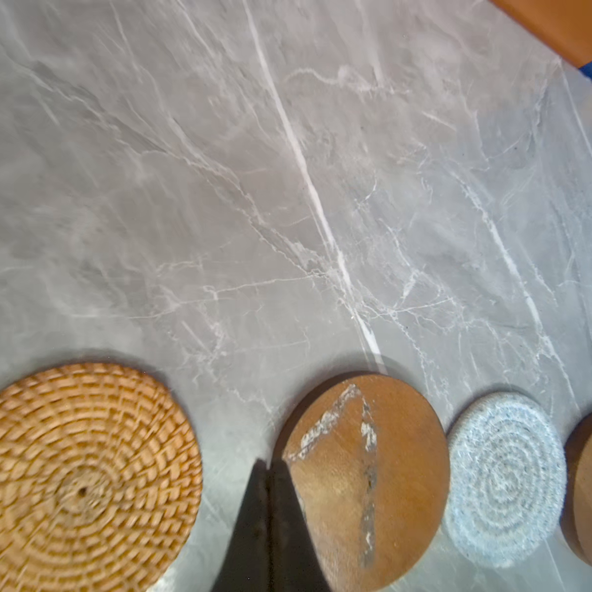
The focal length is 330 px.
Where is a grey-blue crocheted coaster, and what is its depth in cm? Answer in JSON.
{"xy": [507, 453], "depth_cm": 21.7}
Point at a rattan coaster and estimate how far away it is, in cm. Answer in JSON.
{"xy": [66, 484], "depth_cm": 14.6}
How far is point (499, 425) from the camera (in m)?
0.21
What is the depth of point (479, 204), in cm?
22.5
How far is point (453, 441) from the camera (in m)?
0.20
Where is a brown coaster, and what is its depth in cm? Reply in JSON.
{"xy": [362, 449], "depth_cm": 18.0}
